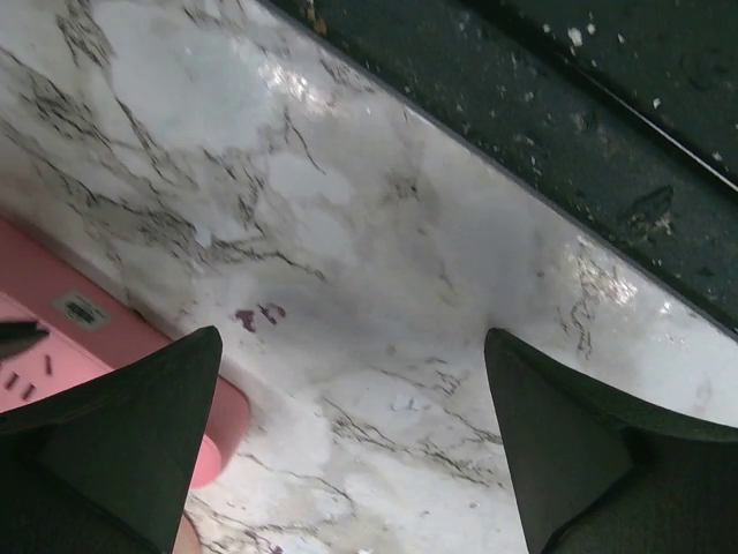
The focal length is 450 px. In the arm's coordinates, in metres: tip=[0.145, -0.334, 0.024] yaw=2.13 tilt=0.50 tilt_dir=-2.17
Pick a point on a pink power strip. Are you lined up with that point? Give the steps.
Pink power strip: pixel (98, 337)
Going straight down, the gripper lands at: (360, 323)
Error right in the picture ≈ -0.085 m
Error up in the picture ≈ -0.001 m
Picture right, in the arm's axes = (cos(yaw), sin(yaw)) = (cos(2.13), sin(2.13)) = (-0.531, 0.848)
Picture up, in the arm's axes = (-sin(yaw), cos(yaw)) = (-0.848, -0.531)
Move = error right × picture right + error up × picture up = -0.085 × (-0.531, 0.848) + (-0.001) × (-0.848, -0.531) = (0.046, -0.072) m
New position = tip + move = (0.145, -0.334) + (0.046, -0.072) = (0.191, -0.406) m
Length of the move = √(0.046² + (-0.072)²) = 0.085 m
Lined up (within 0.02 m)? 0.085 ≥ 0.02, so no
